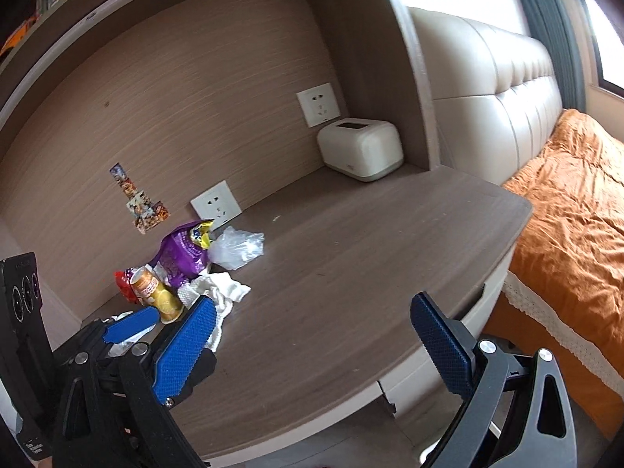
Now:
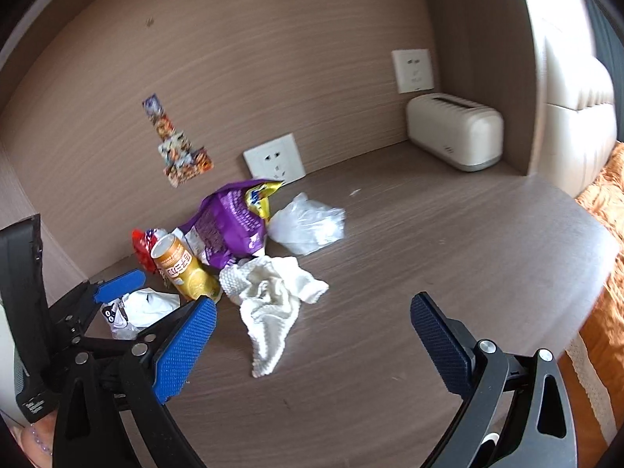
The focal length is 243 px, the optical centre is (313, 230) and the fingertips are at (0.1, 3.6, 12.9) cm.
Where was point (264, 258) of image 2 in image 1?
[206, 275]
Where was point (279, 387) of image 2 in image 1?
[219, 361]
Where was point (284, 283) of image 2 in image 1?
[219, 289]
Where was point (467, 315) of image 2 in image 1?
[349, 293]
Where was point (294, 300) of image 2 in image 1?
[228, 301]
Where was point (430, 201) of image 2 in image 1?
[333, 213]
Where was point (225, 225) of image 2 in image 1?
[177, 256]
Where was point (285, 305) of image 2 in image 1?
[220, 304]
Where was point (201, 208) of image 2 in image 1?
[161, 247]
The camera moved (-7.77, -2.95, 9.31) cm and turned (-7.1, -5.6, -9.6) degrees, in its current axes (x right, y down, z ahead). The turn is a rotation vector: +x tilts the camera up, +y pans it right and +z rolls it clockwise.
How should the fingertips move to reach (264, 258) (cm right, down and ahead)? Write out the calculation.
Match in image 1: (206, 275)
Lens distortion: too large to triangulate
Depth ≈ 24.7 cm
Right of the camera = (x - centre x) · depth / focal length = (264 - 313) · 24.7 / 243 = -5.0 cm
Down from the camera = (y - centre y) · depth / focal length = (258 - 230) · 24.7 / 243 = 2.8 cm
Offset = (right, down, depth) - fingertips = (-5.0, 2.8, 24.7) - (0.1, 3.6, 12.9) = (-5.1, -0.8, 11.8) cm
Is that point where the fingertips would close? no
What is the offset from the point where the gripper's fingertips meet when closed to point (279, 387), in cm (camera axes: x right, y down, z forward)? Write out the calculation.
Match in image 1: (219, 361)
Lens distortion: large, but it mostly cancels out here
With the camera's turn undone = (219, 361) rotated by (7.1, 5.6, 9.6) degrees = (233, 307)
Parallax in y = 307 - 387 = -80 px
Pixels from centre = 307 - 230 = 77 px
Depth = (focal length · move down - pixels from centre · move ahead) / parallax = (243 · (-2.95) - 77 · 9.31) / (-80) = (-716.85 - 716.87) / (-80) = -1433.72 / (-80) = 17.9 cm
Right of the camera ≈ -3.0 cm
Down from the camera ≈ 13.7 cm
Offset = (right, down, depth) - fingertips = (-3.0, 13.7, 17.9) - (0.1, 3.6, 12.9) = (-3.1, 10.1, 5.0) cm
Is that point where the fingertips would close? no
